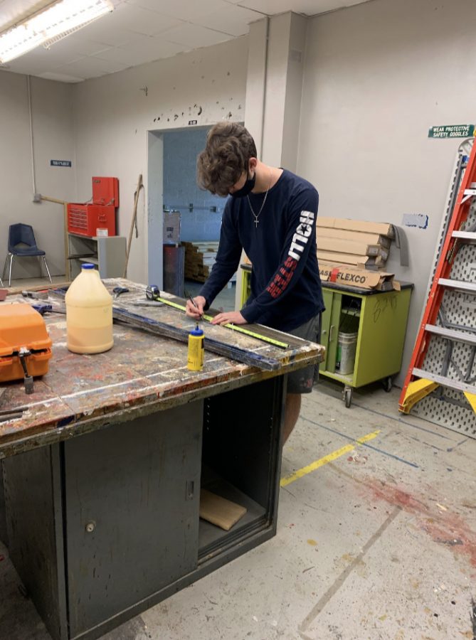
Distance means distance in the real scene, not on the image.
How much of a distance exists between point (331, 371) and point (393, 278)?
76 cm

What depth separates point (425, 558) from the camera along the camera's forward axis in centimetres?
184

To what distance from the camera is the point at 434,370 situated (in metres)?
2.97

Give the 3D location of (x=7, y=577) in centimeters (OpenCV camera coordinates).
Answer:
(-82, 92, 166)

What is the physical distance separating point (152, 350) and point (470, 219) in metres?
2.19

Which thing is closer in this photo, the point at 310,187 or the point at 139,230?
the point at 310,187

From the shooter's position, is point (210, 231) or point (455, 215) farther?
point (210, 231)

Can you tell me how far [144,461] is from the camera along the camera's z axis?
1.42 meters

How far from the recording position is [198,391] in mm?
1325

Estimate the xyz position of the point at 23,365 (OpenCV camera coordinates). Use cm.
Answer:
(-56, 12, 121)

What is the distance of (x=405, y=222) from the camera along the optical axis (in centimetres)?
325

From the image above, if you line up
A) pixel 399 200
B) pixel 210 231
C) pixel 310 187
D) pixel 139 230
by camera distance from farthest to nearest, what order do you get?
pixel 210 231, pixel 139 230, pixel 399 200, pixel 310 187

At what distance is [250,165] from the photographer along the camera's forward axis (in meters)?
1.80

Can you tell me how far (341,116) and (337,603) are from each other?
10.4 ft

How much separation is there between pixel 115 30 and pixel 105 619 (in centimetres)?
439

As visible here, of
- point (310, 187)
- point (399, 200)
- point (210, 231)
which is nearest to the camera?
point (310, 187)

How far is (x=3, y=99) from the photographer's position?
593cm

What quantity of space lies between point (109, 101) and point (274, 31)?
2.96m

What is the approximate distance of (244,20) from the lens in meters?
3.71

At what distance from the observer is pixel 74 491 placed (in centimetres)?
128

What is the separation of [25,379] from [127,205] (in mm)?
4918

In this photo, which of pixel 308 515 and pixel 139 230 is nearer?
pixel 308 515

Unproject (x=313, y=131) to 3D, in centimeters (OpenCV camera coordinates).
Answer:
(60, -150, 370)
